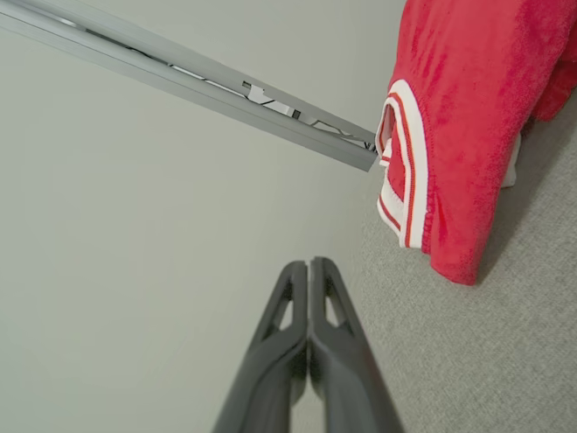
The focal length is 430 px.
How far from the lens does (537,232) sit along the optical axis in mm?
199

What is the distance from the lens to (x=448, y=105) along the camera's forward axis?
0.228 meters

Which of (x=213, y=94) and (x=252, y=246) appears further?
(x=252, y=246)

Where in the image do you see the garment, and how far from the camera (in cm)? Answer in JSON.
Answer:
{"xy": [497, 52], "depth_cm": 20.2}

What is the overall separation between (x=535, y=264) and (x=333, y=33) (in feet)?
1.901

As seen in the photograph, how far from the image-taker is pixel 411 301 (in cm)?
27.4

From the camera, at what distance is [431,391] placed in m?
0.225

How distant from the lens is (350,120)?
742mm

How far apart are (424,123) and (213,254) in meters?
0.633

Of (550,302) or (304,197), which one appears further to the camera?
(304,197)

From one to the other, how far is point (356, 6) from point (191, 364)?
0.765 metres

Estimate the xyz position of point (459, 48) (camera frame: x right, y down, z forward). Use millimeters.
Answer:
(89, -88, 225)

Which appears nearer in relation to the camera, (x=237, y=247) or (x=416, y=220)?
(x=416, y=220)

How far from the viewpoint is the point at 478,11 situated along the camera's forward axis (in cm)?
21.9

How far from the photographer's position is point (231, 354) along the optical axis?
93.2 cm

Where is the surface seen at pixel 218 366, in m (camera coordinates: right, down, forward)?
(-0.156, 0.330, 0.947)

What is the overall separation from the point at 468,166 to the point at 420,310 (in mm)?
97

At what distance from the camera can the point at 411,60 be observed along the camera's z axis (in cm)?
28.0
